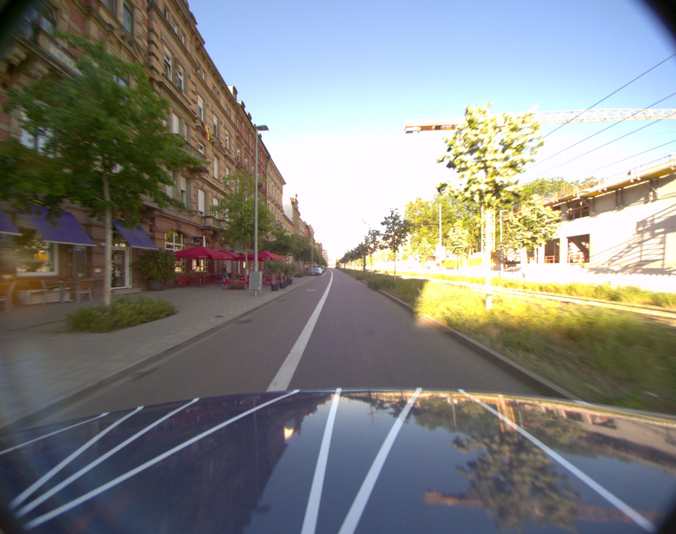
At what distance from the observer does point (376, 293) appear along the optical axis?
14039mm

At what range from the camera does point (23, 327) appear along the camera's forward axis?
6.00 m

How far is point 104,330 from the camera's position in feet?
17.5

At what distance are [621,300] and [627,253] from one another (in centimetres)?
2394

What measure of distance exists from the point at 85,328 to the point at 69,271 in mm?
6889

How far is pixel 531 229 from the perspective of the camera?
16.9 meters

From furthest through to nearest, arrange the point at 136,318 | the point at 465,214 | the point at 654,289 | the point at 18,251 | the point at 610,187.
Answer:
1. the point at 465,214
2. the point at 610,187
3. the point at 654,289
4. the point at 18,251
5. the point at 136,318

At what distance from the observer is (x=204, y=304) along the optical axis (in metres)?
9.99

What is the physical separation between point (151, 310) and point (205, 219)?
14.8 m

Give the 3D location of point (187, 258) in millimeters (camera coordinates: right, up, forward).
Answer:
(-9213, 669, 14396)

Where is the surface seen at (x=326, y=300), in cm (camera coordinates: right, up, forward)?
(-67, -157, 1221)

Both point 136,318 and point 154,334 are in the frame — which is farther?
point 136,318

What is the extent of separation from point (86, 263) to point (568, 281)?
953 inches

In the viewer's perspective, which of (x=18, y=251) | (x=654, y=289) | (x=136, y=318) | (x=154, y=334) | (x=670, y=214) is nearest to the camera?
(x=154, y=334)

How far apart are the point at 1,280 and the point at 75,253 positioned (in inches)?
93.2

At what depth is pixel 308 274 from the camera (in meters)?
41.6

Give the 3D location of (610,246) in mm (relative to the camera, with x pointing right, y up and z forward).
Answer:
(30499, 2570, 26720)

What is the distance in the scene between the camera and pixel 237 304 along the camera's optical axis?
10.3m

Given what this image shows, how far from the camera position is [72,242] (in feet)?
29.4

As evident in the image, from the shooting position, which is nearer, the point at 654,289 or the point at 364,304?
the point at 364,304

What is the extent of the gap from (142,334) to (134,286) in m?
9.33

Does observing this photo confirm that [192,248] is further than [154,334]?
Yes

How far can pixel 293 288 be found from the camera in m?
17.7
